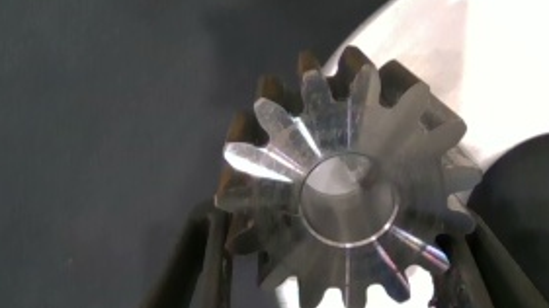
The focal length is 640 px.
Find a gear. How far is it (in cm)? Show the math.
Location: (346, 203)
Edges: (265, 255), (445, 108)
Apparent size = sqrt((445 - 265)^2 + (255 - 108)^2) = 232 px
Real size: about 3.8 cm
Depth = focal length * real size / apparent size = 640 * 3.8 / 232 = 10.5 cm
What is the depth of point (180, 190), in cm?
16.3
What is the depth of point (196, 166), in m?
0.161
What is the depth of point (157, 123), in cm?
15.8
